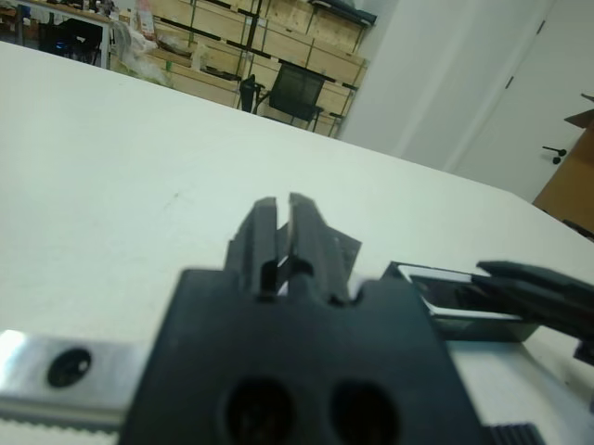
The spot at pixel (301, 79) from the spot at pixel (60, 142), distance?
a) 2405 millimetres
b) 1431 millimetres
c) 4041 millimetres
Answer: a) 2405 millimetres
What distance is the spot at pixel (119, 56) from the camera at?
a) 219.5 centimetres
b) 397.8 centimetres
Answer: a) 219.5 centimetres
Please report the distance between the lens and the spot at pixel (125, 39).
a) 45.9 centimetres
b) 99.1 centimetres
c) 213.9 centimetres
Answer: c) 213.9 centimetres
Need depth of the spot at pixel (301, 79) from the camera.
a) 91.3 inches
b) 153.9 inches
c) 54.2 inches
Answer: a) 91.3 inches
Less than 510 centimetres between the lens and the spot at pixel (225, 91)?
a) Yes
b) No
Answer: a) Yes
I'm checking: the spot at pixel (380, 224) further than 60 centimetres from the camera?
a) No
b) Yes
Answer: a) No
